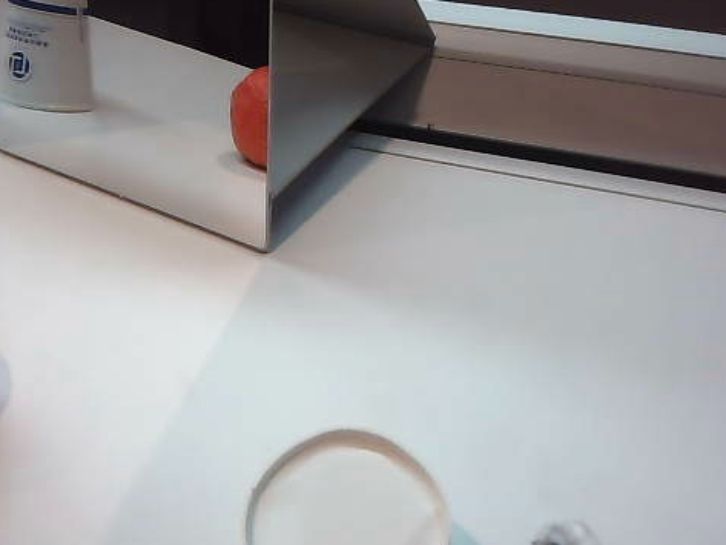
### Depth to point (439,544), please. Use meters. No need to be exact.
~0.18 meters

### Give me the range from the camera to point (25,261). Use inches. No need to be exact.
~14 inches

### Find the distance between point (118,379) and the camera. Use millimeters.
~310 millimeters

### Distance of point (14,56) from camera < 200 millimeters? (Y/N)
N

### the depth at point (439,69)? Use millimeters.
~474 millimeters

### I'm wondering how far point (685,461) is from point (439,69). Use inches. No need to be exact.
~12 inches

